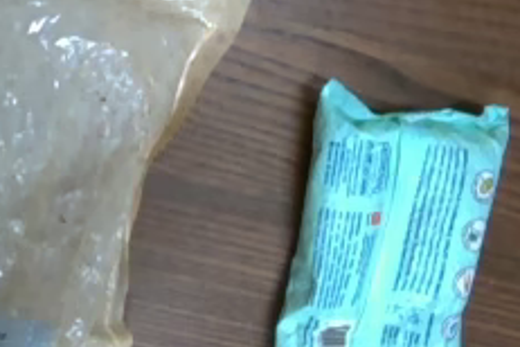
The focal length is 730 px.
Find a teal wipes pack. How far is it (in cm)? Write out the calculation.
Location: (406, 165)
Edge pixels: (301, 236), (473, 268)
Size in the image = √((473 - 301)² + (268 - 236)²) = 175 px
Actual size ≈ 7.0 cm
Distance from the camera = focal length × actual size / size in the image = 730 × 7.0 / 175 = 29.2 cm
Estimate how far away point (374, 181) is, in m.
0.274
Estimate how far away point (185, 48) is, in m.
0.263
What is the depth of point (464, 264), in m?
0.283
